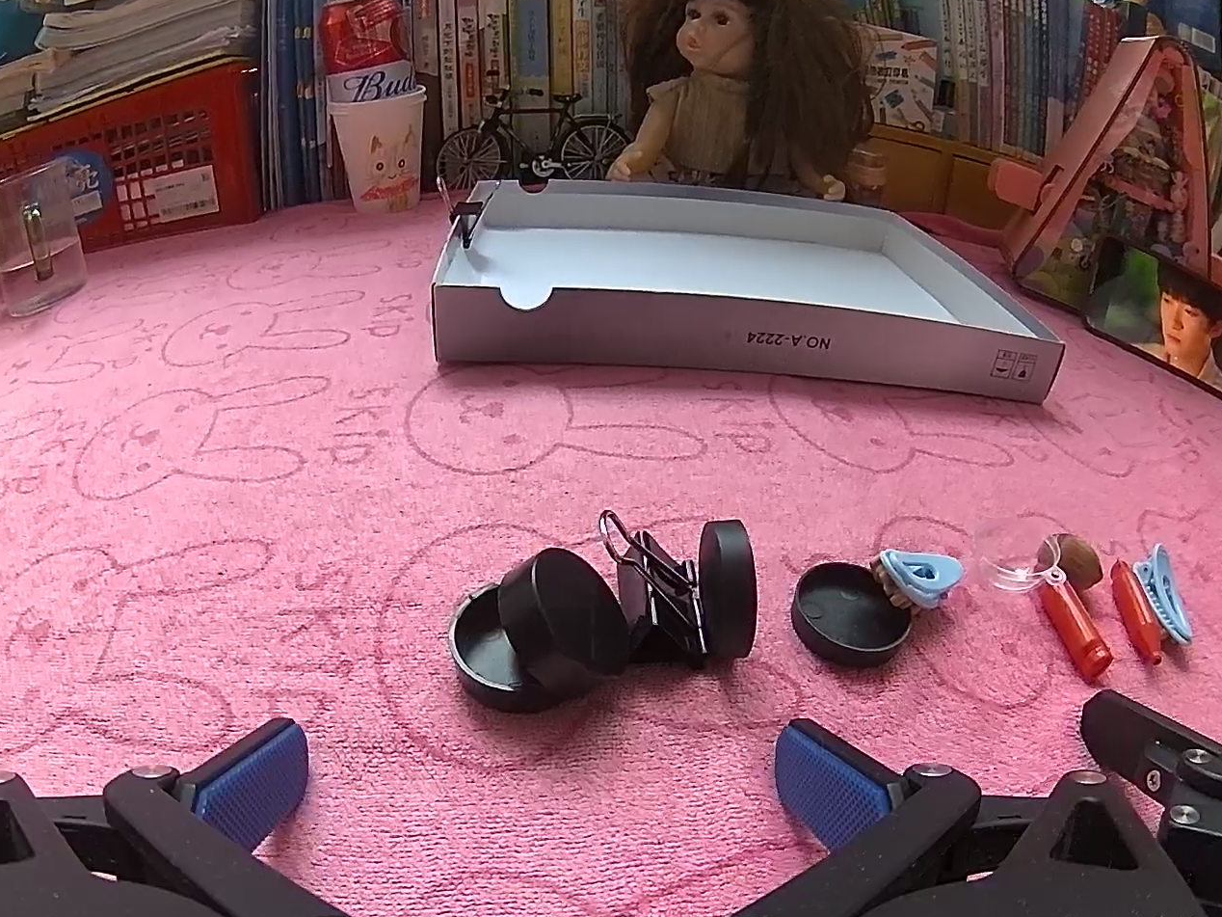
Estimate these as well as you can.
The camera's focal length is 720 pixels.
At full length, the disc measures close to 0.033 m.
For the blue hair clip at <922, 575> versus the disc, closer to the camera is the disc.
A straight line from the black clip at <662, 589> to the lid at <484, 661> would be 0.046 m long.
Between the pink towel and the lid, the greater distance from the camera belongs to the pink towel.
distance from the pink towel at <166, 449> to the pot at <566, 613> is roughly 0.186 m
